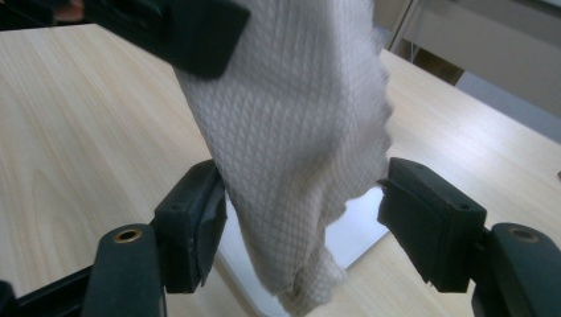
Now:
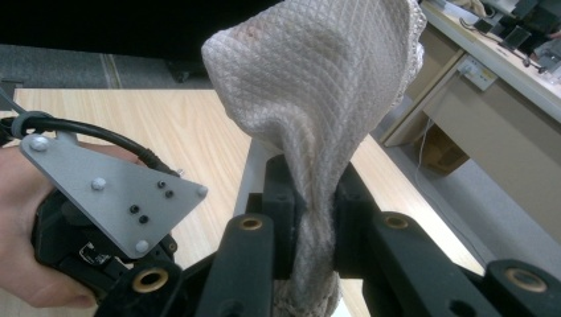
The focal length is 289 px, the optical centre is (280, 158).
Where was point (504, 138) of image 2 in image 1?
[491, 36]
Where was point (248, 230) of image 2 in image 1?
on the gripper
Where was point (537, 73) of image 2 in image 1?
out of view
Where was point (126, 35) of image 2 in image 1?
hidden
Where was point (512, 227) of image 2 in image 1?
hidden
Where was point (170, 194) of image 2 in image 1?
out of view
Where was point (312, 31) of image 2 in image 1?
out of view
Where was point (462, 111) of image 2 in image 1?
[442, 25]
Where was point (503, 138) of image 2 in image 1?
[490, 37]
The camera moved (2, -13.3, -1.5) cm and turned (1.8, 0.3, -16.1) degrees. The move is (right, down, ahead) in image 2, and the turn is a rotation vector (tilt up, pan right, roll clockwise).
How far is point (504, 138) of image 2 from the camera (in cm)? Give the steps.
In image 1: (491, 36)
Lens distortion: small
Without the rotation = (491, 36) rotated by (-1.8, -0.3, 16.1) degrees = (511, 109)
Shift in y = 109 - 138 = -29 px
Pixels from centre = 109 - 158 = -49 px
Depth = (focal length · move down - pixels from centre · move ahead) / shift = (289 · (-13.3) - (-49) · (-1.5)) / (-29) = (-3843.7 - 73.5) / (-29) = -3917.2 / (-29) = 135.1 cm
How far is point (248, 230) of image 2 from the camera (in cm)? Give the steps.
In image 1: it moves with the camera, so can't triangulate
Depth ≈ 6.7 cm
